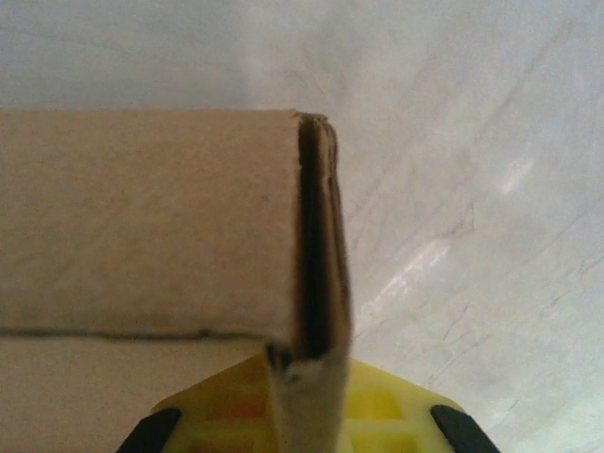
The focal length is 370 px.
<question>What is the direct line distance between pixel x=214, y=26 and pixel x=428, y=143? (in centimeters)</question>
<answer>Approximately 7.3 cm.</answer>
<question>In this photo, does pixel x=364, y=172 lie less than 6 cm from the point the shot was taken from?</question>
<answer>no</answer>
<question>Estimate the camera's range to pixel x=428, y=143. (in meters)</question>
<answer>About 0.117 m.</answer>
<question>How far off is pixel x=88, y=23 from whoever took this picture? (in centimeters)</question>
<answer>Roughly 10.6 cm from the viewpoint.</answer>
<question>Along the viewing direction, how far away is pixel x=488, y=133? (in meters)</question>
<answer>About 0.115 m from the camera.</answer>
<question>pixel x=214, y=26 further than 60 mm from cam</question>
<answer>yes</answer>
